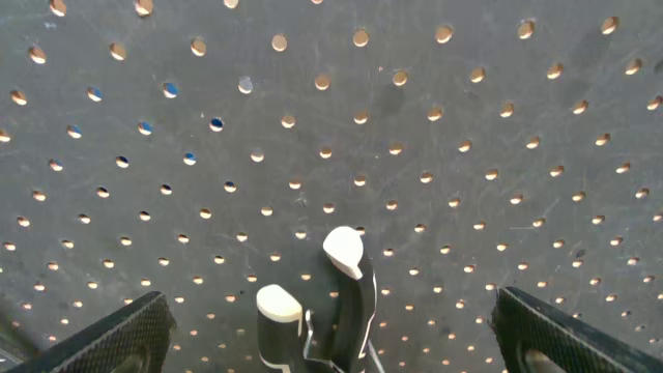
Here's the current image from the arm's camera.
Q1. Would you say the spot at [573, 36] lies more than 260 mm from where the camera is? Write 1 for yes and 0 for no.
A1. 0

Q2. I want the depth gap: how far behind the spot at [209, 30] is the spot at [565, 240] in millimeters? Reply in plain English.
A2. Around 46 mm, I think.

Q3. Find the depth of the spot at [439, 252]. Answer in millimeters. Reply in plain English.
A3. The spot at [439, 252] sits about 154 mm away.

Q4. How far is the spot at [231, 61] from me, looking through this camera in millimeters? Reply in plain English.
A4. Estimated at 110 mm.

